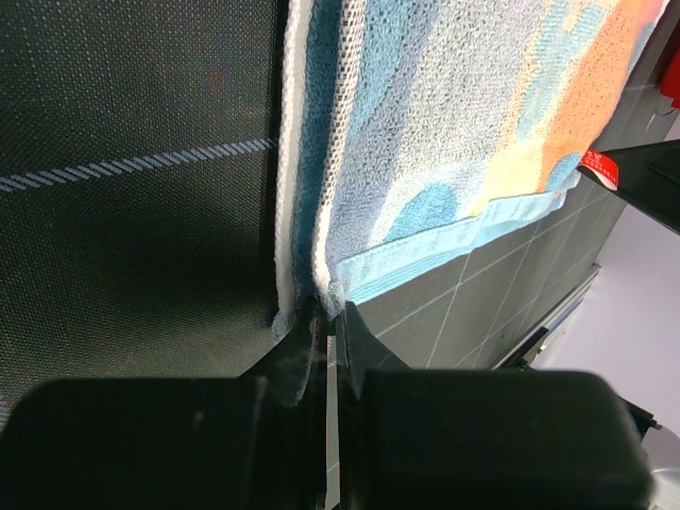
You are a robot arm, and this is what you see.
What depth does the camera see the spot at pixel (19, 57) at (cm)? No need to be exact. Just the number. 7
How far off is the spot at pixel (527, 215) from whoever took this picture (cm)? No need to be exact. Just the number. 26
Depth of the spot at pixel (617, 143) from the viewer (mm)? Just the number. 361
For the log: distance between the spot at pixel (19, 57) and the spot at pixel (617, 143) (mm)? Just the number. 422
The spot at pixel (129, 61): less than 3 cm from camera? No.
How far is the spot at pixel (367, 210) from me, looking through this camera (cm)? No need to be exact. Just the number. 14
